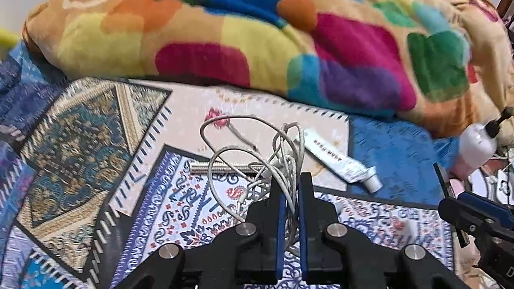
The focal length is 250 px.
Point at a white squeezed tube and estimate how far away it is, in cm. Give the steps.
Location: (350, 170)
Endpoints: (304, 141), (381, 186)
Size in the image = sqrt((381 - 304)**2 + (186 - 141)**2) = 89 px
Real size ~ 9.5 cm
Distance from the camera = focal length * real size / size in the image = 250 * 9.5 / 89 = 26.7 cm
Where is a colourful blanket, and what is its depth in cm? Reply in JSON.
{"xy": [162, 7], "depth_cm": 33.3}
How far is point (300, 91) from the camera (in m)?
0.349
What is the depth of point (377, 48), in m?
0.352
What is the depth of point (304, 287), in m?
0.172
